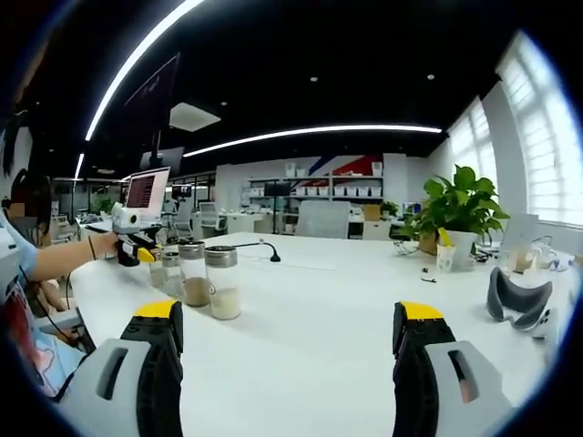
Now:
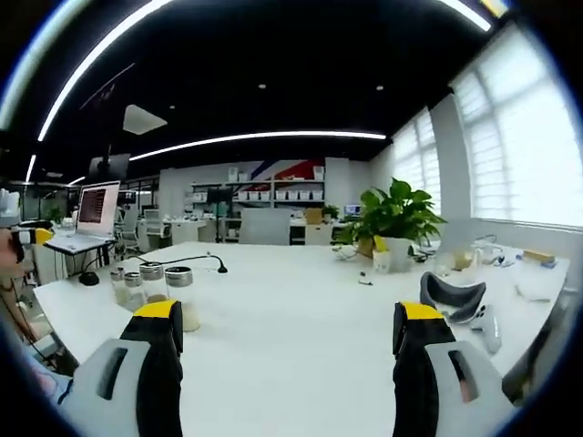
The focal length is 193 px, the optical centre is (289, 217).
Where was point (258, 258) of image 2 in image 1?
[314, 249]
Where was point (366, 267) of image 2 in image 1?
[428, 264]
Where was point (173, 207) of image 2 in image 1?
[230, 201]
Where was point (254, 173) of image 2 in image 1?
[312, 169]
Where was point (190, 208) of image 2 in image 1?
[247, 203]
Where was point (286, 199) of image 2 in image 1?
[345, 195]
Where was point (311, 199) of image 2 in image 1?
[369, 196]
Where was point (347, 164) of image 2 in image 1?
[405, 160]
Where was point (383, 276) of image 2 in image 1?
[447, 274]
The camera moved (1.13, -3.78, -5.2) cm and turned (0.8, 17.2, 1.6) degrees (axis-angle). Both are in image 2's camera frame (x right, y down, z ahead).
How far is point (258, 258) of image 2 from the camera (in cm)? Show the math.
Same point in image 1: (314, 249)
Lens distortion: small
With the camera's turn undone = (314, 249) rotated by (-0.8, -17.2, -1.6) degrees = (257, 252)
Disparity in y = 252 - 258 = -6 px, too small to triangulate
Depth ~ 91.4 cm
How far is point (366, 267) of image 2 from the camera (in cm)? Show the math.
Same point in image 1: (428, 264)
Lens distortion: too large to triangulate
Depth ~ 73.8 cm
